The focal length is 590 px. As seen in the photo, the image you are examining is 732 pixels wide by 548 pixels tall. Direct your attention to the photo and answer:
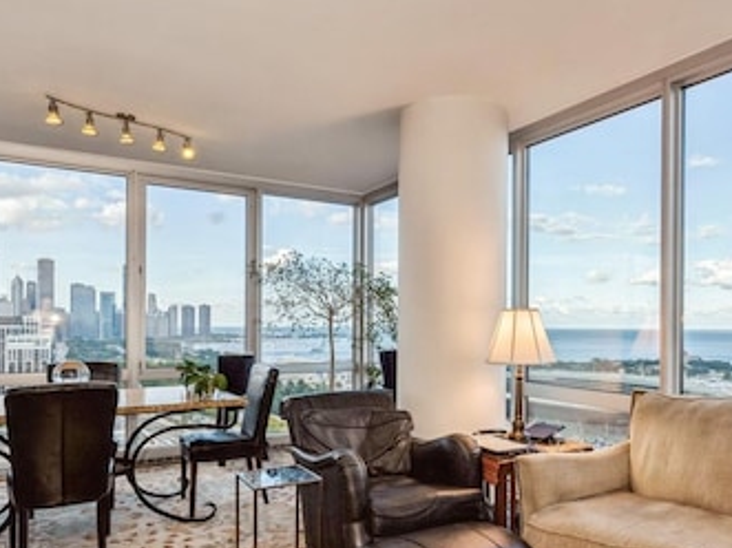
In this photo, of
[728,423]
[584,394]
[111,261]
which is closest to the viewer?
[728,423]

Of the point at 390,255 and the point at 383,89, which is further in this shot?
the point at 390,255

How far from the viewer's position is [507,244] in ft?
13.2

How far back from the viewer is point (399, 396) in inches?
152

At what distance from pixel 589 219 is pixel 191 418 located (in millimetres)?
4020

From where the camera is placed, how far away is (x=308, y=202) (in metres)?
6.33

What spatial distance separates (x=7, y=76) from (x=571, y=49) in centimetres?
320

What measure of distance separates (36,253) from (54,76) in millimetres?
1969

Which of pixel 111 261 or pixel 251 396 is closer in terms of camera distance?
pixel 251 396

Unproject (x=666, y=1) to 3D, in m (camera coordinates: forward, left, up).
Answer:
(2.71, -1.37, 1.22)

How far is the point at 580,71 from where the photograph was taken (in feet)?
11.3

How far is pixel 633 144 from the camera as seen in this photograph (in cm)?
370

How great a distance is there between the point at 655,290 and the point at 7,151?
5.00 m

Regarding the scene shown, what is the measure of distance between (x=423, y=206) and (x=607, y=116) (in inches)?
52.4

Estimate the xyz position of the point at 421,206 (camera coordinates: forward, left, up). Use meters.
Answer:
(3.92, -0.38, 0.42)

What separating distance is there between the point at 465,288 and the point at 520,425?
1.01 meters

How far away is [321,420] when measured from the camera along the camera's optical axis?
9.86 feet

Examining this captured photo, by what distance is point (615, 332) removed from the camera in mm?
3631

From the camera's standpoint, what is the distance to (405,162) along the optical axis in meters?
4.05

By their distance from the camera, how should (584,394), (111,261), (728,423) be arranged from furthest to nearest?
1. (111,261)
2. (584,394)
3. (728,423)

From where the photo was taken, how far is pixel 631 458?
105 inches

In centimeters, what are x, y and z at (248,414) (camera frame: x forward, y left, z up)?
(404, 78, -98)

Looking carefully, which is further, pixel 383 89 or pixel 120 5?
pixel 383 89
